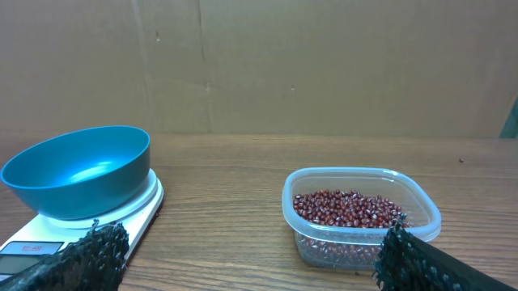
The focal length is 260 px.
Prompt: How far do the fingertips need to slide left or right to match up with the blue bowl at (69, 169)?
a. right by 28.5 cm
b. left by 28.5 cm
Response: b.

Prompt: How much more must the gripper move forward for its fingers to be level with the white scale at (45, 235)?
a. 4.2 cm
b. 8.4 cm
c. 16.9 cm
Response: c.

Prompt: How far does the arm still need to advance before the fingertips are even with the blue bowl at (69, 169)?
a. 50.9 cm
b. 26.8 cm
Response: b.

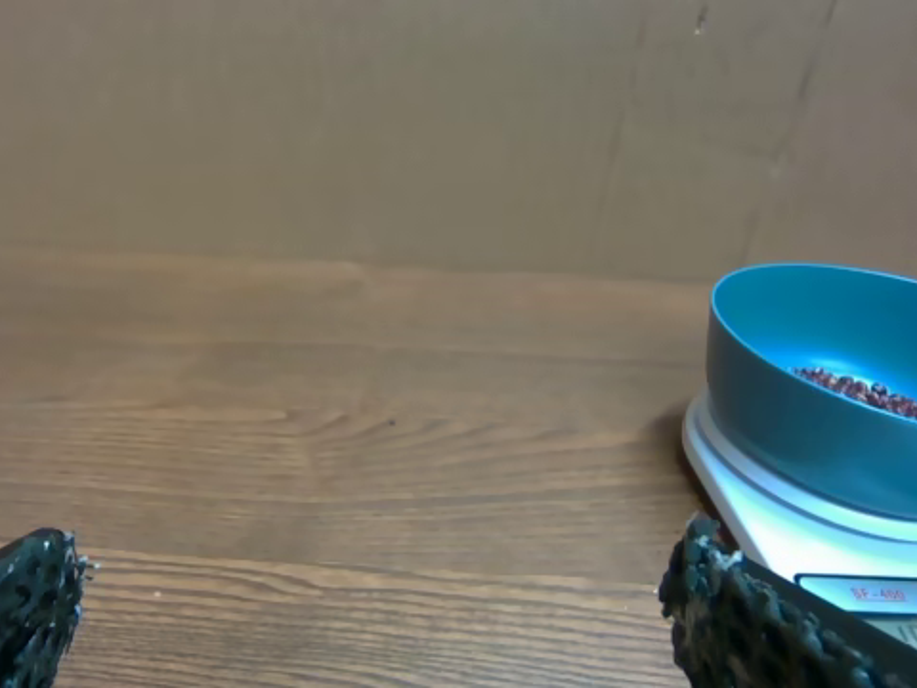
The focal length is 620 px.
Prompt: How far do the fingertips need to slide left or right to match up with the white scale at (900, 572)?
a. right by 23.4 cm
b. left by 23.4 cm
Response: a.

Prompt: How much more must the gripper move forward for its fingers to be level with the white scale at (900, 572)?
a. 13.4 cm
b. 26.3 cm
Response: a.

Prompt: How far does the arm still need to advance before the fingertips are even with the blue bowl at (866, 323)?
a. 16.0 cm
b. 27.0 cm
Response: b.

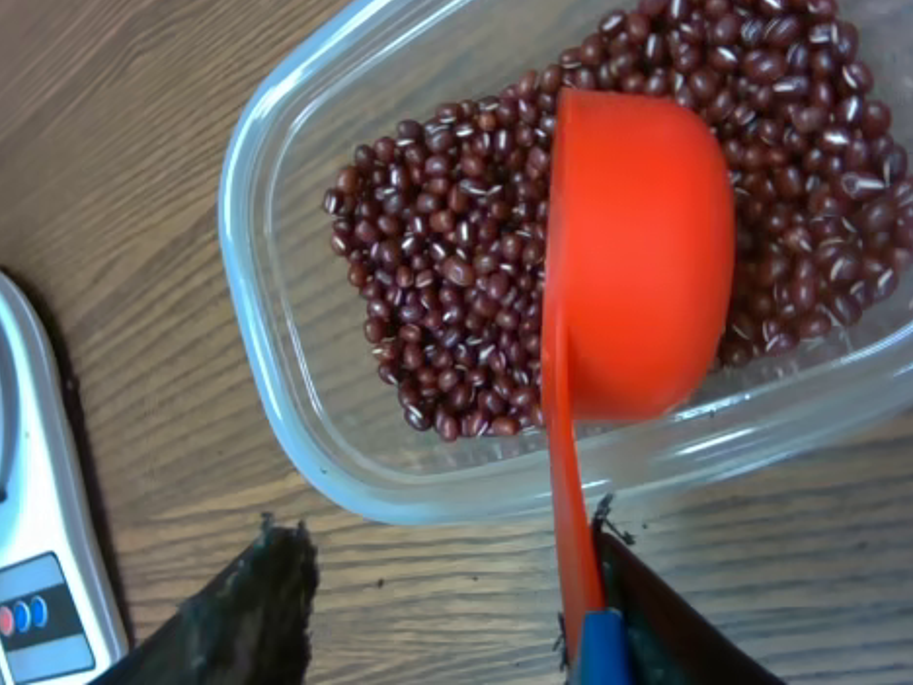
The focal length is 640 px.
Prompt: How far do the fingertips need to slide left or right to match up with the scale at (12, 617)?
a. left by 20.9 cm
b. right by 20.9 cm
Response: a.

Prompt: How much more must the gripper move forward for its fingers to be level with the scale at (12, 617)?
a. 14.1 cm
b. 7.1 cm
c. 10.0 cm
d. 19.9 cm
Response: a.

Prompt: How far does the arm still need to advance before the fingertips are even with the orange-red plastic scoop at (640, 209)?
a. 1.9 cm
b. 4.1 cm
Response: b.

